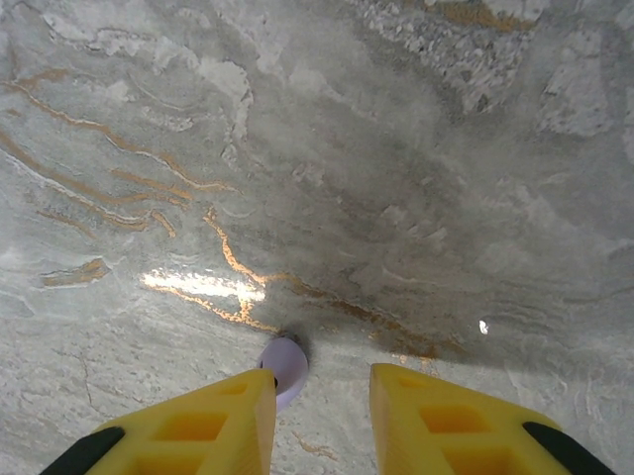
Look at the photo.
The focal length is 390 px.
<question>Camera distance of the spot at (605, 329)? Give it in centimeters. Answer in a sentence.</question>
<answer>The distance from the camera to the spot at (605, 329) is 9 cm.</answer>
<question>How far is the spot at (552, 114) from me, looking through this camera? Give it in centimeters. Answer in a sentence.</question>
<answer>The distance from the camera to the spot at (552, 114) is 8 cm.</answer>
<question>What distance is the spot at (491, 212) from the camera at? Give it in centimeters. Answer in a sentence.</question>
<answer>In this image, the depth of the spot at (491, 212) is roughly 9 cm.</answer>
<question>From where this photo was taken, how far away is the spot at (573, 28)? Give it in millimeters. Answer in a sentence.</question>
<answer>From the lens, the spot at (573, 28) is about 75 mm away.</answer>
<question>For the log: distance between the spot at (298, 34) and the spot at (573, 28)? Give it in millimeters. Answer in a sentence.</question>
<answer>A straight line from the spot at (298, 34) to the spot at (573, 28) would be 55 mm long.</answer>
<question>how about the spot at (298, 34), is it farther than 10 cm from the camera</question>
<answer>no</answer>
